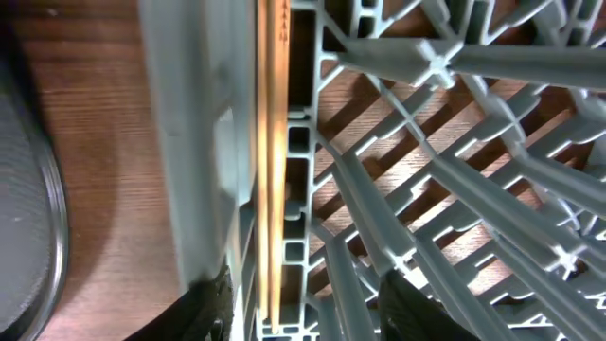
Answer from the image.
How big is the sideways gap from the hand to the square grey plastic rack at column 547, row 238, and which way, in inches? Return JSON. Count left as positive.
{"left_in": -3.1}

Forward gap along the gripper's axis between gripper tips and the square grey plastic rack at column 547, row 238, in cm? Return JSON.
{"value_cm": 0.7}

